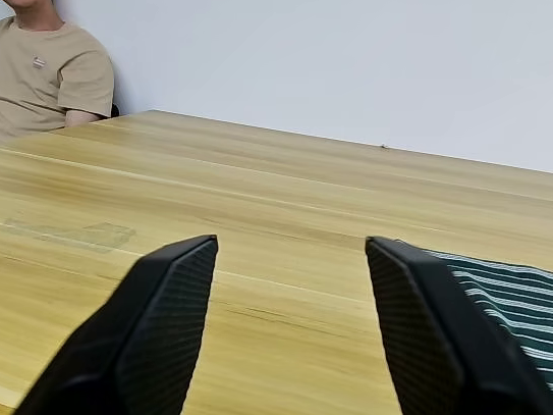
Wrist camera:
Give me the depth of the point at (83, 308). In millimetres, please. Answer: Close to 241 millimetres.
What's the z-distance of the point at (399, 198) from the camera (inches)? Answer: 20.8 inches or so.
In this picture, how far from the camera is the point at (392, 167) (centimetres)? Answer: Estimated at 67.0 centimetres.
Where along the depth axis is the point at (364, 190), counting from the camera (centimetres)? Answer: 54.3 centimetres from the camera.
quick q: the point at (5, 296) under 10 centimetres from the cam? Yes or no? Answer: No.
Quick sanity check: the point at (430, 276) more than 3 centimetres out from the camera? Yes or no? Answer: Yes.
